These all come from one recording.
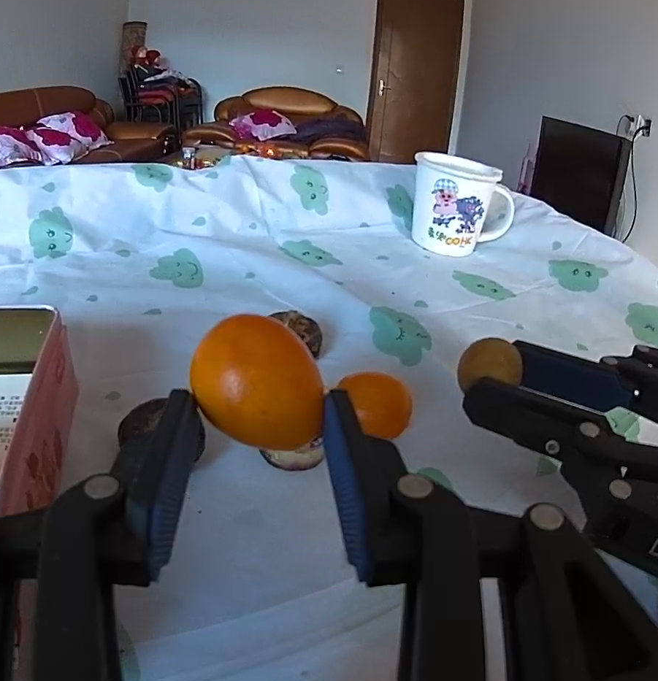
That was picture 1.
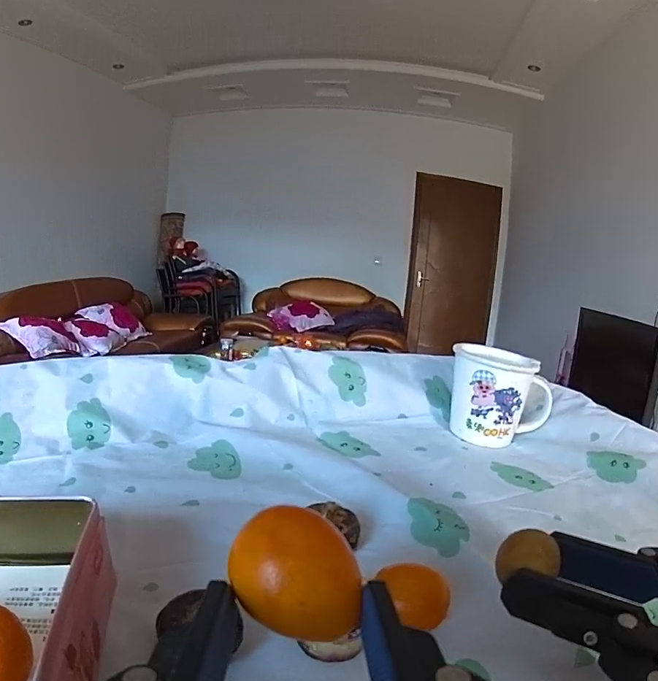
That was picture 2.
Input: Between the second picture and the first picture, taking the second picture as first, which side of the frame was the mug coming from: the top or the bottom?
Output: the bottom
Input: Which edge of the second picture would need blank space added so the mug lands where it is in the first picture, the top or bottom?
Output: bottom
